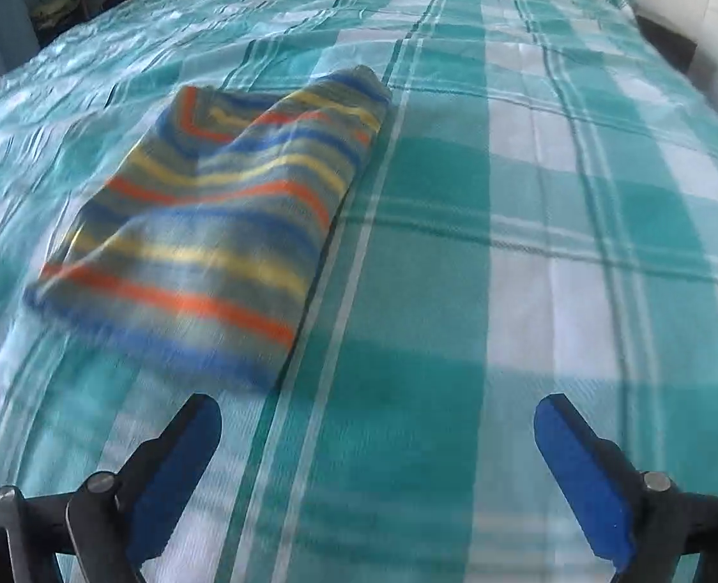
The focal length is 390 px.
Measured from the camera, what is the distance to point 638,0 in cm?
99.0

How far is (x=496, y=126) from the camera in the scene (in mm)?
285

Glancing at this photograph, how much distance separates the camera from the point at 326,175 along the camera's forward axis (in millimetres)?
227

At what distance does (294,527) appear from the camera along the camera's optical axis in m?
0.139

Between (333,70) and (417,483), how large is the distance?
0.361m

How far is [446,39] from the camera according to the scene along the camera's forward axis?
0.383 m

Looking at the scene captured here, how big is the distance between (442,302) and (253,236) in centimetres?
10.2

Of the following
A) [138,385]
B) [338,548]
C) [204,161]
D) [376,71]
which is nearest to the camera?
[338,548]

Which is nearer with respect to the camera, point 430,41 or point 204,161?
point 204,161

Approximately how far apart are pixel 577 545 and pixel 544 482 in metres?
0.036

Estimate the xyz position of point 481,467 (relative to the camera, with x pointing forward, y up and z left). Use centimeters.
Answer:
(15.4, -7.7, -5.3)

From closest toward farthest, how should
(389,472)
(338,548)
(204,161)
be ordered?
1. (338,548)
2. (389,472)
3. (204,161)

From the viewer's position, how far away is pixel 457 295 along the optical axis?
0.662 feet

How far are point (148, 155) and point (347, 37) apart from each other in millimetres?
277

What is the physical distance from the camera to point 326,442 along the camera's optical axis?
0.530 feet

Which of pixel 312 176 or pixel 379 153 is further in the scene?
pixel 379 153

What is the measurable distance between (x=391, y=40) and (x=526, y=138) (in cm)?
21.4

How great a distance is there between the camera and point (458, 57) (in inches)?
14.23

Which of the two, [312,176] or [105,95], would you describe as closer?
[312,176]

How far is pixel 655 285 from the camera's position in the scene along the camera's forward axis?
19.9 centimetres

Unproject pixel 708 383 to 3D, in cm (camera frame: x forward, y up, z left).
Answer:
(15.9, -5.5, -20.5)

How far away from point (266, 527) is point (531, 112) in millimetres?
358

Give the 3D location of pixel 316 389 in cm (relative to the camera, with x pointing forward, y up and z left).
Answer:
(17.6, -4.5, 2.0)
